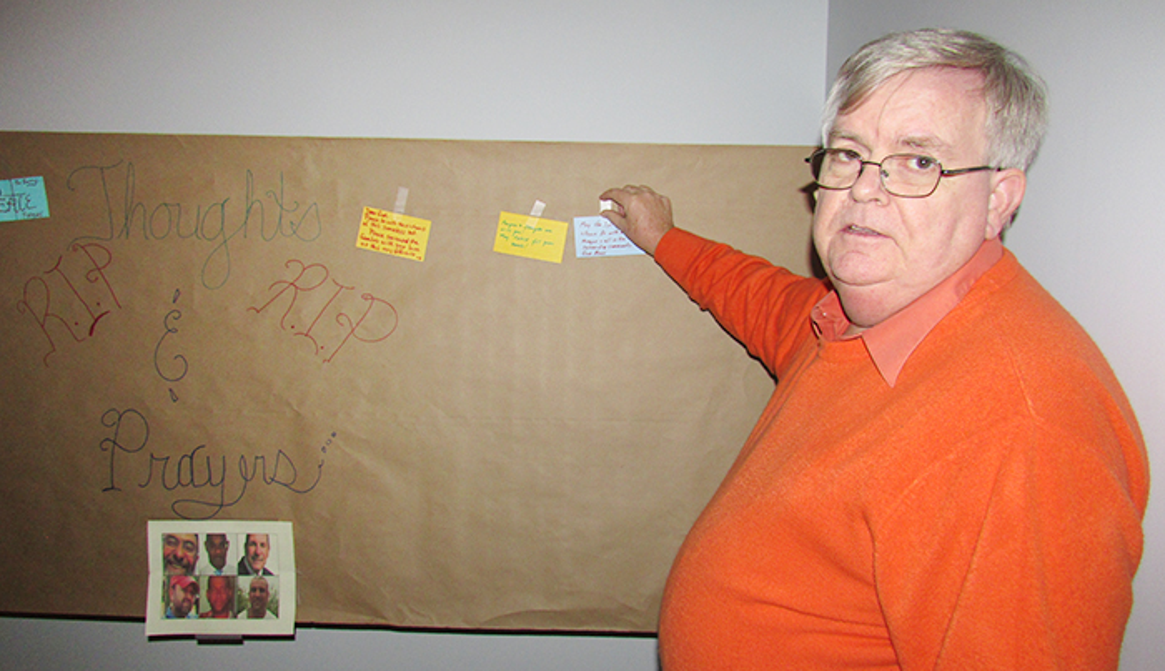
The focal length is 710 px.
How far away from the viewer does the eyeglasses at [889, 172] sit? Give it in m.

Looks like 0.595 m.

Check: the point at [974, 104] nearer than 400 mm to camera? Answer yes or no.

No

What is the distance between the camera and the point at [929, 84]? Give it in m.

Estimated at 0.579 m.

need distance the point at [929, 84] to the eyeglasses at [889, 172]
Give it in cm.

Straight line: 7.5 cm.

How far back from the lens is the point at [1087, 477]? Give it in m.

The depth is 0.501 m.

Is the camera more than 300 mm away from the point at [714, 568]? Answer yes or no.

Yes

